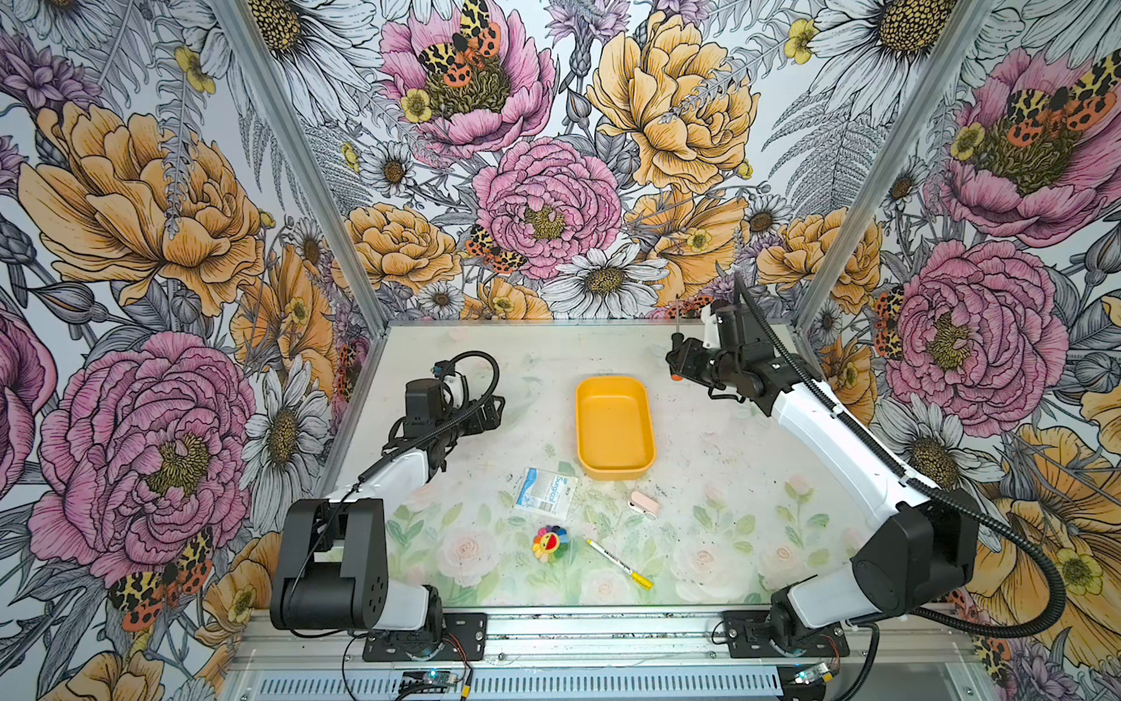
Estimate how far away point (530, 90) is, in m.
0.84
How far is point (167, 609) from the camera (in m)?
0.62
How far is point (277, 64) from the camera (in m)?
0.79
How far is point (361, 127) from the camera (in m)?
0.88
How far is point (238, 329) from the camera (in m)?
0.75
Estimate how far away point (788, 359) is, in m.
0.59
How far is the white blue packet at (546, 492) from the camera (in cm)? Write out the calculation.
Real size ~ 8.7 cm
Edges: (540, 513), (552, 472)
Size in pixels = sqrt((552 - 540)**2 + (513 - 472)**2) = 43 px
Focal length ~ 440 px
Depth = focal length * real size / size in pixels = 440 * 8.7 / 43 = 89.0 cm
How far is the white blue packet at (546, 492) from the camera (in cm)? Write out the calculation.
Real size ~ 10.9 cm
Edges: (521, 484), (571, 500)
Size in pixels = sqrt((571 - 521)**2 + (500 - 484)**2) = 52 px
Depth = focal length * real size / size in pixels = 440 * 10.9 / 52 = 92.2 cm
